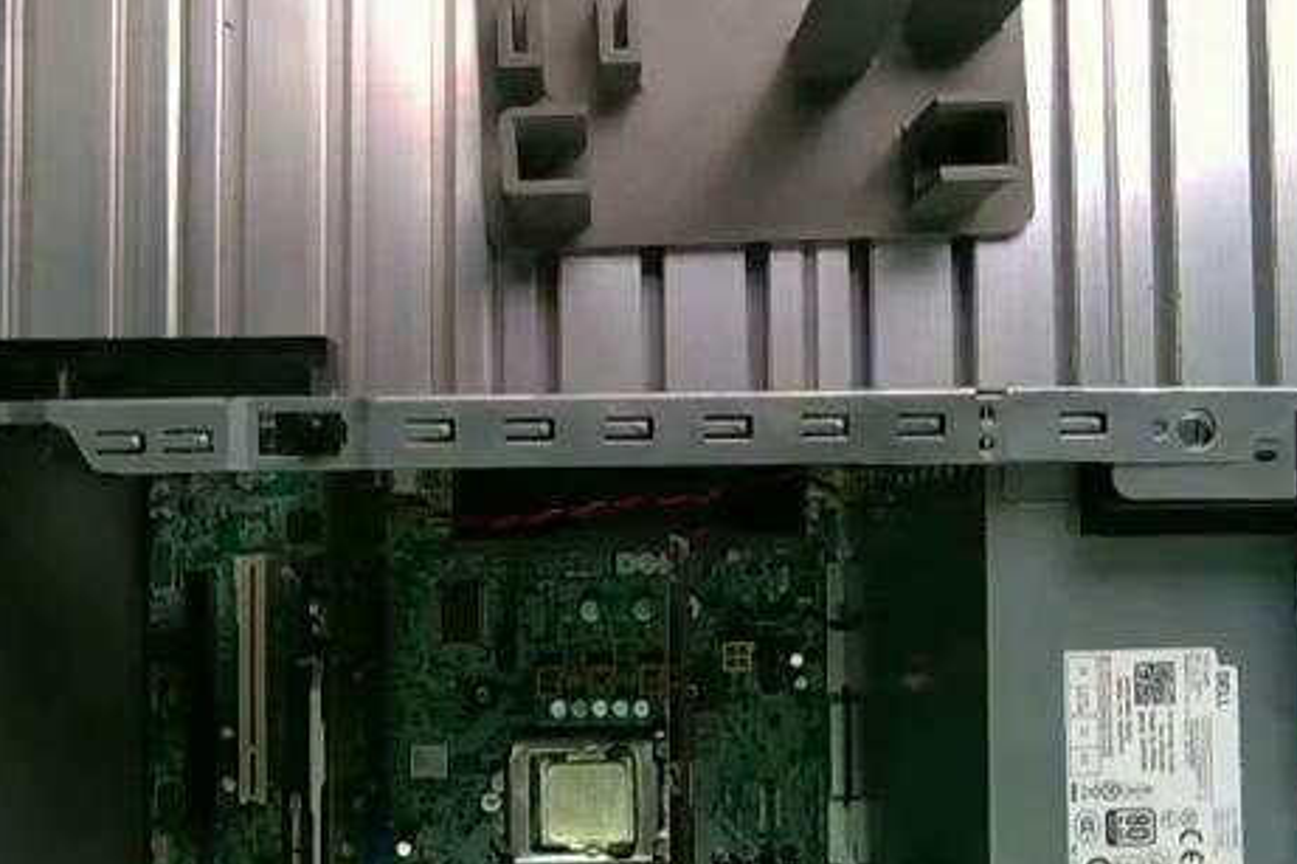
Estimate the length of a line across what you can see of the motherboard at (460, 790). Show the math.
True size ≈ 24.3 cm
Endpoints: (153, 790), (831, 790)
Size in pixels = 831 - 153 = 678 px
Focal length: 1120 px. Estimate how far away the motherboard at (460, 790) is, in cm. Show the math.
Distance from the camera = focal length × true size / size in pixels = 1120 × 24.3 / 678 = 40.1 cm
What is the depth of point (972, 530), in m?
0.275
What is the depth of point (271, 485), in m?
0.401
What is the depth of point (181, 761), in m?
0.396
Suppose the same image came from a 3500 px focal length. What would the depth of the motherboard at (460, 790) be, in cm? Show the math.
Distance from the camera = focal length × true size / size in pixels = 3500 × 24.3 / 678 = 125.4 cm
